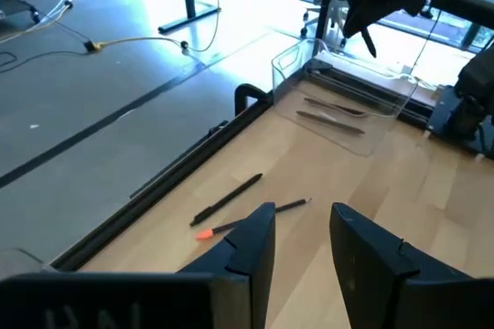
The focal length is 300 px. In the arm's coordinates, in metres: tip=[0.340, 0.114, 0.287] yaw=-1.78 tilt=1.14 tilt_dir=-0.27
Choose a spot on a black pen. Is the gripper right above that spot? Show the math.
Black pen: at (208, 211)
Where the gripper would land: below the picture
Error right in the picture ≈ -0.084 m
Error up in the picture ≈ 0.208 m
Picture right, in the arm's axes = (cos(yaw), sin(yaw)) = (cos(-1.78), sin(-1.78)) = (-0.208, -0.978)
Picture up, in the arm's axes = (-sin(yaw), cos(yaw)) = (0.978, -0.208)
Move = error right × picture right + error up × picture up = -0.084 × (-0.208, -0.978) + 0.208 × (0.978, -0.208) = (0.221, 0.039) m
Goal = tip + move = (0.340, 0.114) + (0.221, 0.039) = (0.561, 0.153) m
Length of the move = √(0.221² + 0.039²) = 0.224 m
Lined up (within 0.02 m)? 0.224 ≥ 0.02, so no
